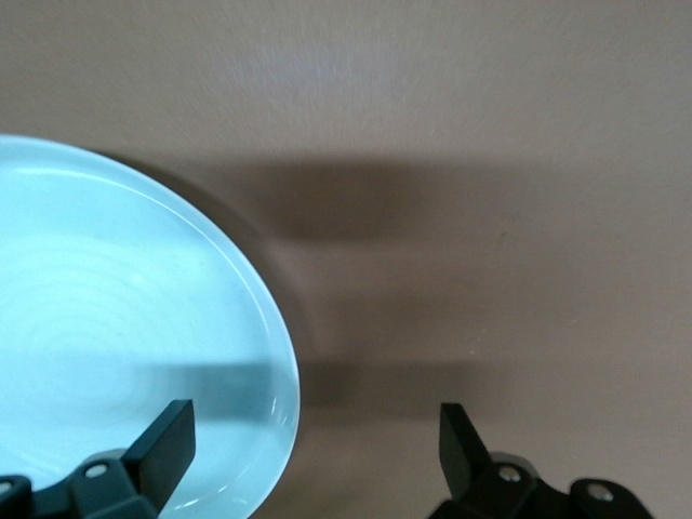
- depth of point (277, 317)
Tell me briefly.
- That's 16.1 cm.
- How far into the scene is point (494, 290), counting from the camera? Tell me briefly.
- Its depth is about 16.4 cm.
- Give a pixel on the plate, and its distance along the optical axis in centimetres.
- (108, 324), 16.5 cm
